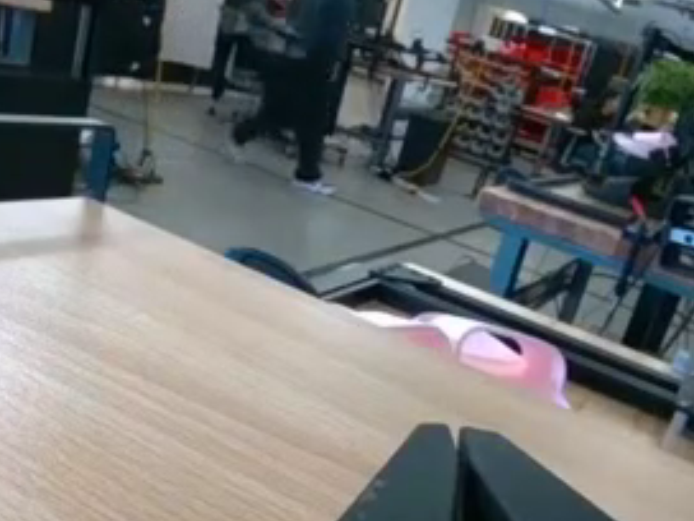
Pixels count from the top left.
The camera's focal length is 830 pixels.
How much distance separates the camera from the surface at x=595, y=19? Report lengths in cm. Roughly is fine.
467 cm
What's the spatial distance between the surface at x=243, y=14 and the surface at x=595, y=19? Report lengths in cm. Roughly is fine.
206 cm
Please tell me the depth of the surface at x=312, y=496 as seen from the camera. Report lengths in cm. Roughly is fine.
19 cm
If I'm looking through this camera, how far away is the surface at x=621, y=407? Report lengths in cm. Roughly is fine.
73 cm
Compare the depth of the surface at x=59, y=172 and the surface at x=8, y=445; which is closer to the camera?
The surface at x=8, y=445
does the surface at x=381, y=31 exceed 640 cm in distance from the camera
True or false?
False
Compute the norm of the vector from the surface at x=381, y=31 to the surface at x=8, y=445. Report lengths in cm. Roughly is fine.
515 cm
